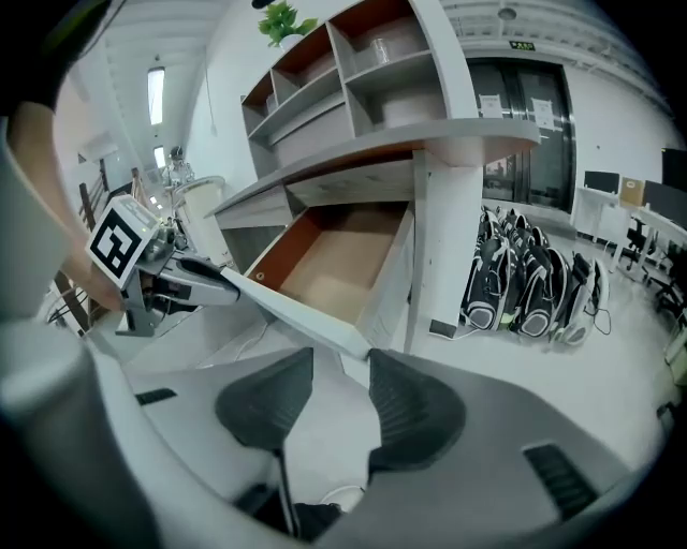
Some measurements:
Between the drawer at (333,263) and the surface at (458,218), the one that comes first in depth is the drawer at (333,263).
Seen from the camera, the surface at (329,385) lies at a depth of 55 cm.
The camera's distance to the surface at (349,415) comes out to 45 cm.
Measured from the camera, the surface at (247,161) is 95 cm away.
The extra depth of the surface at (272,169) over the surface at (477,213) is 39 cm.
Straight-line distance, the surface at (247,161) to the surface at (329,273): 128 cm.
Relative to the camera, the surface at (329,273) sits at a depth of 23 cm.
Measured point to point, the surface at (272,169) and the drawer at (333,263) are 85 cm apart.
